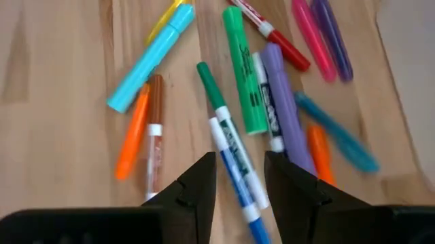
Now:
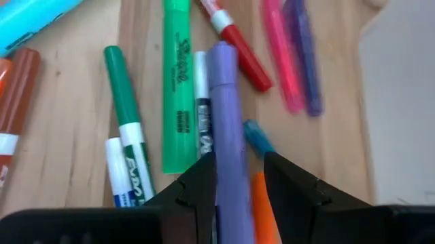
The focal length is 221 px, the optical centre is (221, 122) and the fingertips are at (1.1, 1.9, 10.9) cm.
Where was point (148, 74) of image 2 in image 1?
[224, 74]
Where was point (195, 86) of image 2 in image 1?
[257, 76]
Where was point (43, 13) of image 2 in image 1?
[160, 52]
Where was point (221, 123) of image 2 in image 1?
[279, 96]
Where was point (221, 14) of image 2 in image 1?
[265, 24]
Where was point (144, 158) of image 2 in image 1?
[233, 126]
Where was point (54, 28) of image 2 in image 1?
[165, 59]
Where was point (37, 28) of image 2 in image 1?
[158, 62]
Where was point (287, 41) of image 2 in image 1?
[316, 27]
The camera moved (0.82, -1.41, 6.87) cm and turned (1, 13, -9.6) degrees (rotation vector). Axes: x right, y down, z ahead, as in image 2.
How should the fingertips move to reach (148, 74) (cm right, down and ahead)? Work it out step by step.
Match in image 1: (224, 74)
Lens distortion: small
Without the rotation = (224, 74) rotated by (-1, -13, 9.6) degrees = (181, 74)
Shift in x = 181 − 148 = 33 px
Pixels from centre = 181 − 221 = -40 px
Depth = (focal length × move right − pixels from centre × move ahead) / shift = (221 × 0.82 − (-40) × 6.87) / 33 = (181.22 − (-274.8)) / 33 = 456.02 / 33 = 13.8 cm
Right of the camera = (x − centre x) × depth / focal length = (148 − 221) × 13.8 / 221 = -4.6 cm
Down from the camera = (y − centre y) × depth / focal length = (74 − 122) × 13.8 / 221 = -3.0 cm
Offset = (right, down, depth) − fingertips = (-4.6, -3.0, 13.8) − (1.1, 1.9, 10.9) = (-5.7, -4.9, 2.9) cm
Between the fingers? no
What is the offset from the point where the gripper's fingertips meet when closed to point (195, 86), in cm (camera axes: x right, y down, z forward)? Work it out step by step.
Match in image 1: (257, 76)
Lens distortion: small, but the parallax is too slight for a reliable depth
Depth ≈ 12.9 cm
Right of the camera = (x − centre x) × depth / focal length = (195 − 221) × 12.9 / 221 = -1.5 cm
Down from the camera = (y − centre y) × depth / focal length = (86 − 122) × 12.9 / 221 = -2.1 cm
Offset = (right, down, depth) − fingertips = (-1.5, -2.1, 12.9) − (1.1, 1.9, 10.9) = (-2.6, -4.0, 2.0) cm
Between the fingers? no
